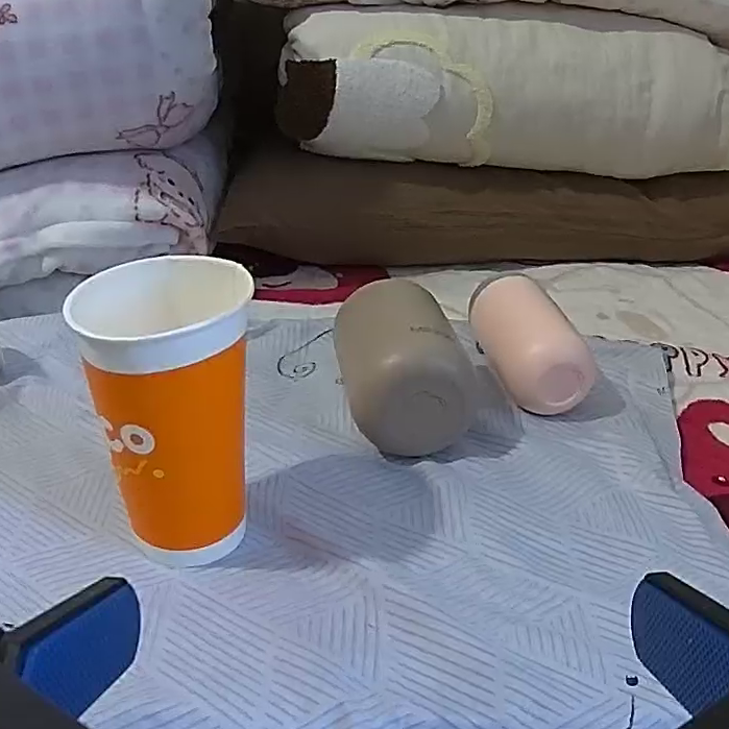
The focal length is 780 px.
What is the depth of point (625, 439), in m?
0.476
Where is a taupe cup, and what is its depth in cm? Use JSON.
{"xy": [405, 372], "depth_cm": 42.1}
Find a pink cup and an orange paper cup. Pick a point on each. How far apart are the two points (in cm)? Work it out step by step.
Pink cup: at (535, 357), depth ≈ 47.4 cm
Orange paper cup: at (175, 414), depth ≈ 31.5 cm
Difference in the image plane ≈ 18.5 cm
Depth difference = 47.4 − 31.5 = 15.9 cm
Distance = √(difference in the image plane² + depth difference²) = √(18.5² + 15.9²) = 24.4 cm
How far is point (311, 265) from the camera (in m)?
0.761
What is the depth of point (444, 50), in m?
0.643
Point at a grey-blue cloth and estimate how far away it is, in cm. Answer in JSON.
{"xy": [410, 602], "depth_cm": 35.3}
